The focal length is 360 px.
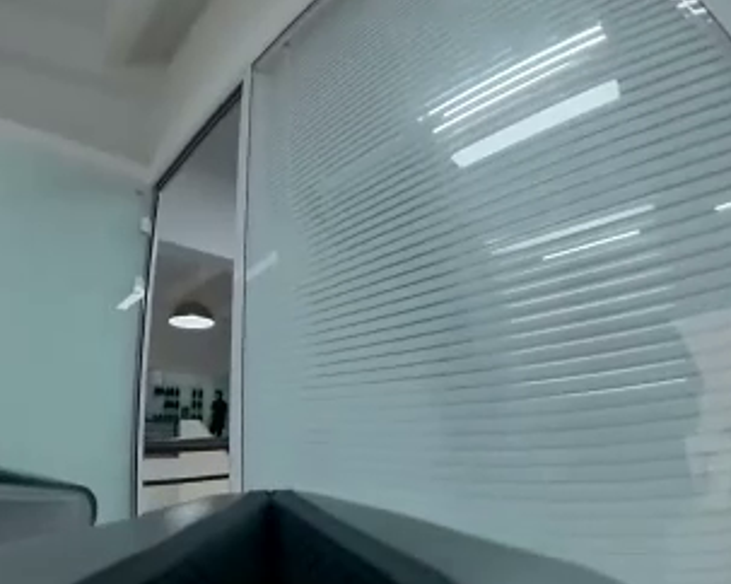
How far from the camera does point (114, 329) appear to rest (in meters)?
1.335

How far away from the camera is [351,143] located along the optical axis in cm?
79.1

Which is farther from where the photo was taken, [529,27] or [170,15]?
[170,15]

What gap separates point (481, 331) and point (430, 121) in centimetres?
39.3

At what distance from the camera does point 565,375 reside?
45.8 cm

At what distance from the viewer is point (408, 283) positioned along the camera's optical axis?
0.634 meters

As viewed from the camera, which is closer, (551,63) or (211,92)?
(551,63)

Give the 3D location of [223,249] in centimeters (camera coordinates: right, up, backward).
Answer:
(-85.9, 27.0, -210.1)

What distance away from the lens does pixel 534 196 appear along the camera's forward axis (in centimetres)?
52.8

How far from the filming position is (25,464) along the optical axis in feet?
2.949

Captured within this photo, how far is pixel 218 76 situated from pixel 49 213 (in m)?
0.946

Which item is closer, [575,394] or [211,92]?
[575,394]

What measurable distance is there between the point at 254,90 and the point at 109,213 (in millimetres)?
928

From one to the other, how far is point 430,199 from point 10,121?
182.7cm

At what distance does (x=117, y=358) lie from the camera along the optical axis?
1320mm

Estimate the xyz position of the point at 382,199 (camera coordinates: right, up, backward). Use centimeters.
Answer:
(3.5, 17.8, -70.5)

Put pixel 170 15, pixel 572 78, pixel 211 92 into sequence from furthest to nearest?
pixel 170 15 → pixel 211 92 → pixel 572 78

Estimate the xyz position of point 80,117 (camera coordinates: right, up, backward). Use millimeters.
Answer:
(-1499, 1018, -1504)

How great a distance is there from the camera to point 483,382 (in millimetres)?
521

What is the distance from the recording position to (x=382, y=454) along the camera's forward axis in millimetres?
589

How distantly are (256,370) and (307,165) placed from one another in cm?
51.8

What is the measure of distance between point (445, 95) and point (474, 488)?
0.658 m

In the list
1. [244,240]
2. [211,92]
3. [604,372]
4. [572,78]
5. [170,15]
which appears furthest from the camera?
[170,15]
